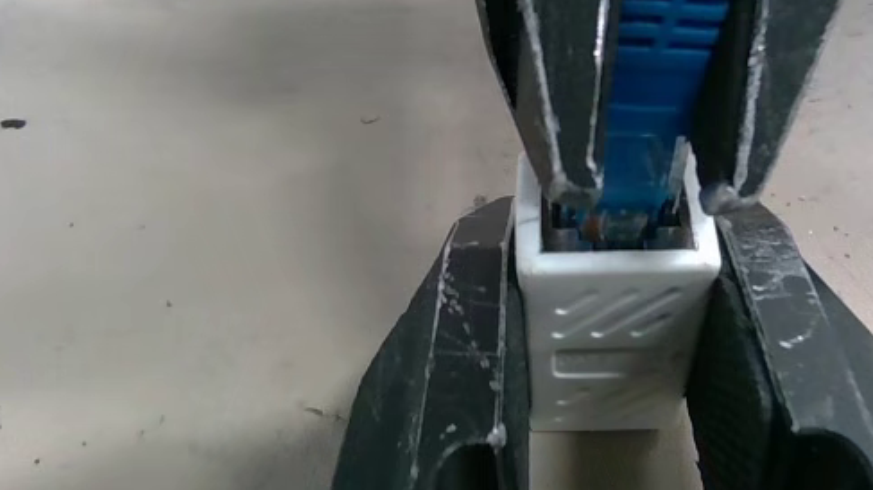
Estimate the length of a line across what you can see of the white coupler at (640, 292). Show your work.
Physical size ≈ 1.9 cm
Opposite edges: (524, 295), (708, 291)
Apparent size = √((708 − 524)² + (295 − 291)²) = 184 px
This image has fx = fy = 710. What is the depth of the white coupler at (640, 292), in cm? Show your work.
Distance from the camera = focal length × physical size / apparent size = 710 × 1.9 / 184 = 7.3 cm
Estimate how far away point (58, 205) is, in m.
0.11
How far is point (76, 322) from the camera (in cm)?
9.5
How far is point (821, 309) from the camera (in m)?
0.07
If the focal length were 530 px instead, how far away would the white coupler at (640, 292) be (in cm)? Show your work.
Distance from the camera = focal length × physical size / apparent size = 530 × 1.9 / 184 = 5.5 cm
